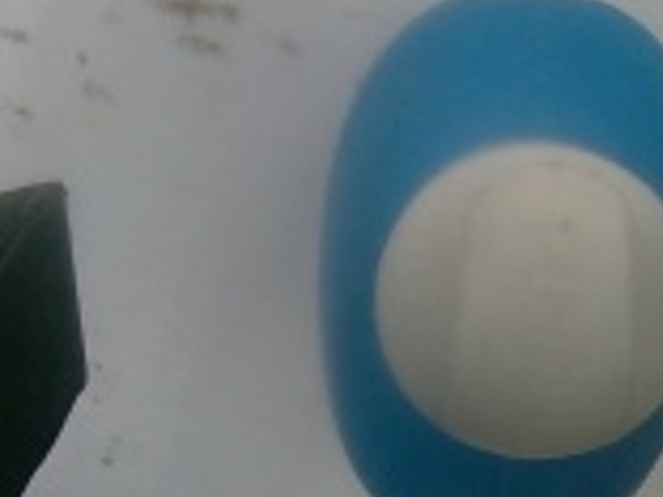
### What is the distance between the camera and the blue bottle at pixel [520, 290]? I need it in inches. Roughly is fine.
3

